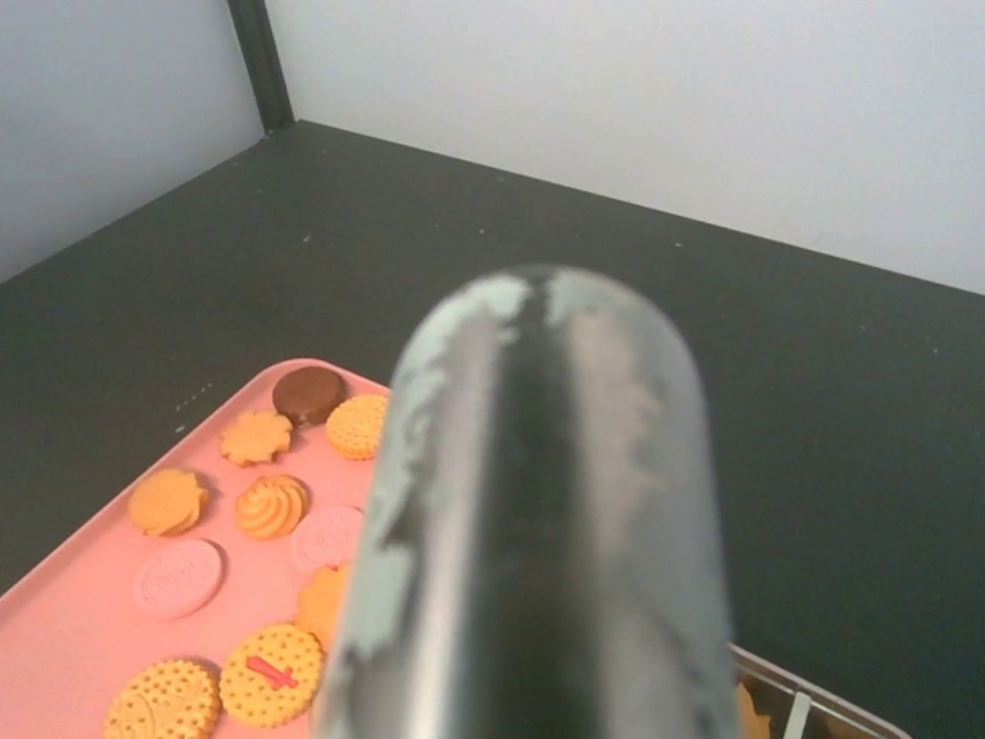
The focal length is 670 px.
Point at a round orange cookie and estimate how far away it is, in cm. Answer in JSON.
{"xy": [165, 704], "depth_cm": 29.7}
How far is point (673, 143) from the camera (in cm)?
58.6
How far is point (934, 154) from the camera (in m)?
0.483
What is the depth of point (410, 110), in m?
0.719
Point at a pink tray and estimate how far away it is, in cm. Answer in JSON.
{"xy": [25, 678], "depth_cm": 31.8}
